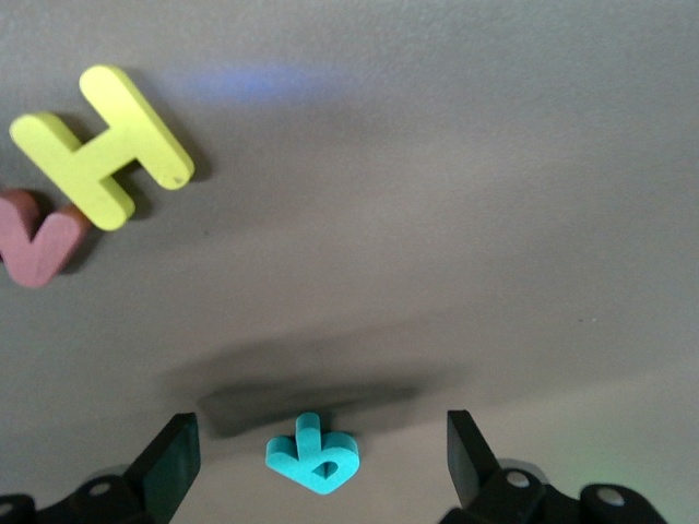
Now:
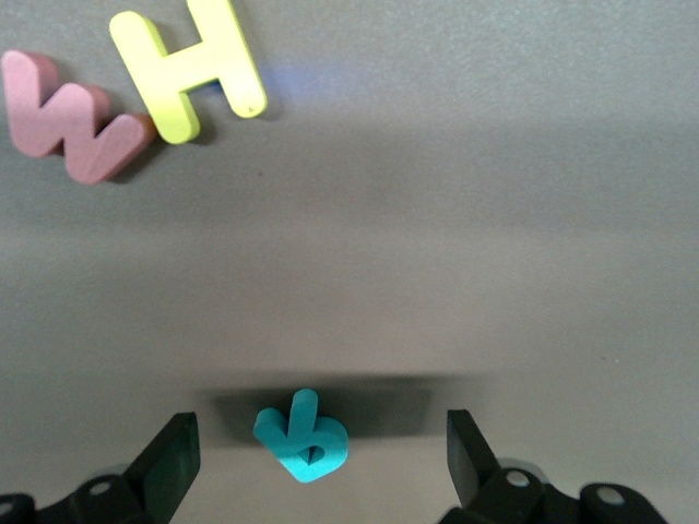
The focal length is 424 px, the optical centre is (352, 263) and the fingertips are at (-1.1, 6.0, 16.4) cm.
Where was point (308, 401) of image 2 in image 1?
[310, 424]
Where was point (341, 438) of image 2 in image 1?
[350, 449]
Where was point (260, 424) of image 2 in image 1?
[270, 454]
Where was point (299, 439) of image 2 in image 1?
[310, 459]
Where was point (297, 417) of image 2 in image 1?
[303, 441]
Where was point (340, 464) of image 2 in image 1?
[354, 471]
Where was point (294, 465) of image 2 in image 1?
[311, 482]
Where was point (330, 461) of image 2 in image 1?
[344, 471]
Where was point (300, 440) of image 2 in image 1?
[312, 459]
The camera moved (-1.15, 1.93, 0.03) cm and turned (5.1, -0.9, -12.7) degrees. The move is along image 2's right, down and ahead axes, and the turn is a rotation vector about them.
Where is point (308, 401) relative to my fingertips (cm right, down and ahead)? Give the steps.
In image 1: (310, 424)
Lens distortion: small
Corrected for the turn = (310, 424) rotated by (-5.1, 0.9, 12.7) degrees = (275, 455)
Shift in y = 455 − 401 = 54 px
Pixels from centre = 455 − 263 = 192 px
Depth = (focal length × move down − pixels from centre × move ahead) / shift = (424 × 1.93 − 192 × 0.03) / 54 = (818.32 − 5.76) / 54 = 812.56 / 54 = 15.0 cm
Right of the camera = (x − centre x) × depth / focal length = (308 − 352) × 15.0 / 424 = -1.6 cm
Down from the camera = (y − centre y) × depth / focal length = (401 − 263) × 15.0 / 424 = 4.9 cm
From the fingertips = (right, down, depth) − fingertips = (-1.6, 4.9, 15.0) − (-1.1, 6.0, 16.4) = (-0.5, -1.1, -1.4) cm
Would the fingertips close on that exact spot? maybe
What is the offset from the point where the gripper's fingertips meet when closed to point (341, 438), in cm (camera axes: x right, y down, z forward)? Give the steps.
In image 1: (350, 449)
Lens distortion: small
Corrected for the turn = (350, 449) rotated by (-5.1, 0.9, 12.7) degrees = (310, 491)
Shift in y = 491 − 438 = 53 px
Pixels from centre = 491 − 263 = 228 px
Depth = (focal length × move down − pixels from centre × move ahead) / shift = (424 × 1.93 − 228 × 0.03) / 53 = (818.32 − 6.84) / 53 = 811.48 / 53 = 15.3 cm
Right of the camera = (x − centre x) × depth / focal length = (341 − 352) × 15.3 / 424 = -0.4 cm
Down from the camera = (y − centre y) × depth / focal length = (438 − 263) × 15.3 / 424 = 6.3 cm
From the fingertips = (right, down, depth) − fingertips = (-0.4, 6.3, 15.3) − (-1.1, 6.0, 16.4) = (0.7, 0.3, -1.1) cm
Would the fingertips close on that exact spot? yes
